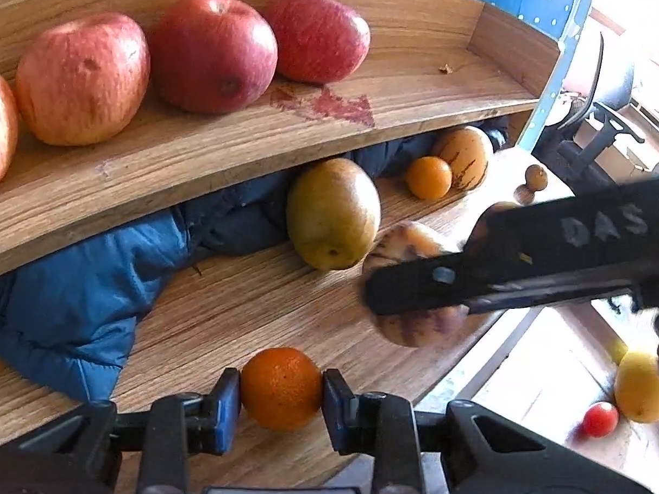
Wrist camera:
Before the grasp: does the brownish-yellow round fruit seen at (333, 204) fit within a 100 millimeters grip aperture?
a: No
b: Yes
b
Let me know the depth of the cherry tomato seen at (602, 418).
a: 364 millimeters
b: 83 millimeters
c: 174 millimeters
c
